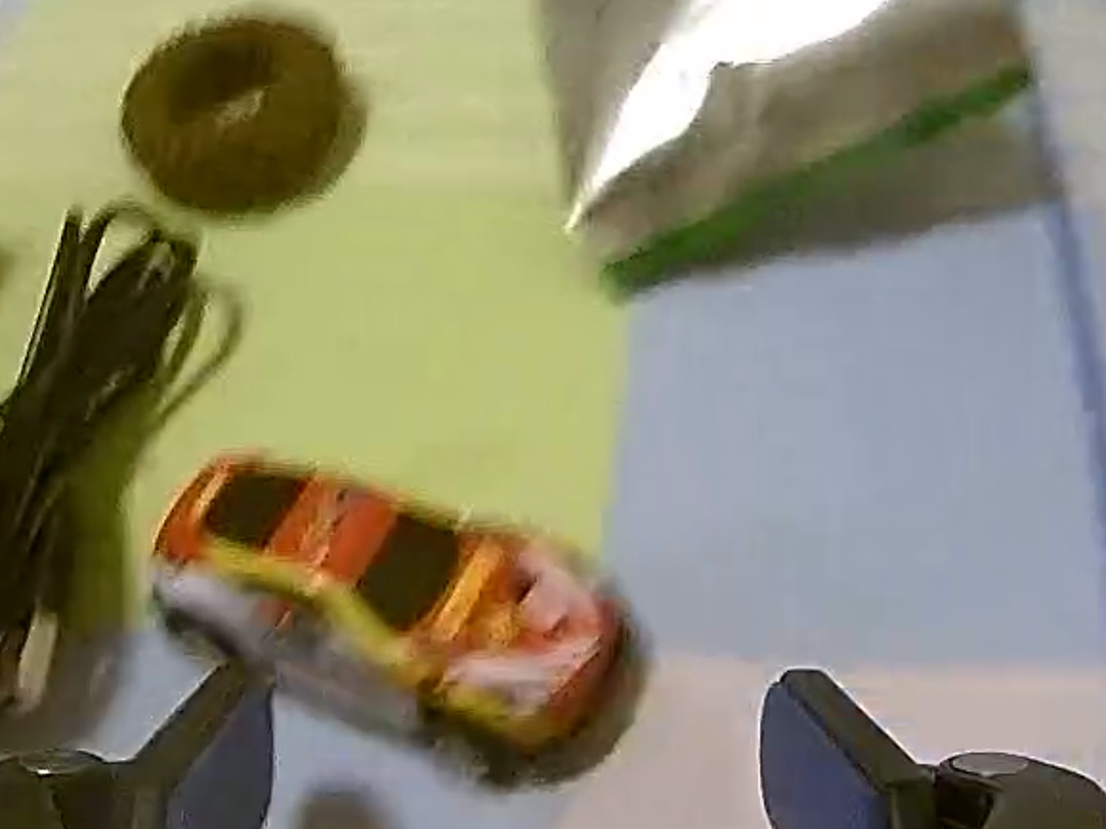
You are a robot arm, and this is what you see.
Query: Give the 3D coordinates of the toy car relative to the camera origin, in cm, with the axis convention x right, y down, z forward.
Result: [-1.5, 3.0, 17.8]
